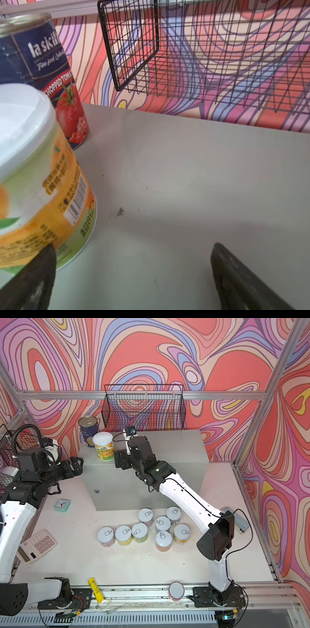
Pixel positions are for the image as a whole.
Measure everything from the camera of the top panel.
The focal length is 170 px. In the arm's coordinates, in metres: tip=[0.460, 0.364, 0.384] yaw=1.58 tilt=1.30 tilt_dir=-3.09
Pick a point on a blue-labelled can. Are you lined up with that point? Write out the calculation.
Blue-labelled can: at (21, 62)
Going straight down, the gripper lands at: (133, 266)
Offset right in the picture ≈ -0.066 m
Offset up in the picture ≈ 0.102 m
Picture right, in the arm's axes = (cos(yaw), sin(yaw)) = (cos(1.58), sin(1.58)) = (-0.009, 1.000)
Picture up, in the arm's axes = (-sin(yaw), cos(yaw)) = (-1.000, -0.009)
Move = offset right * picture right + offset up * picture up = -0.066 * (-0.009, 1.000) + 0.102 * (-1.000, -0.009) = (-0.101, -0.067) m
New position = tip + move = (0.460, 0.364) + (-0.101, -0.067) = (0.359, 0.297) m
Distance to move = sqrt((-0.101)^2 + (-0.067)^2) = 0.121 m
Lined up (within 0.02 m)? 0.121 >= 0.02, so no
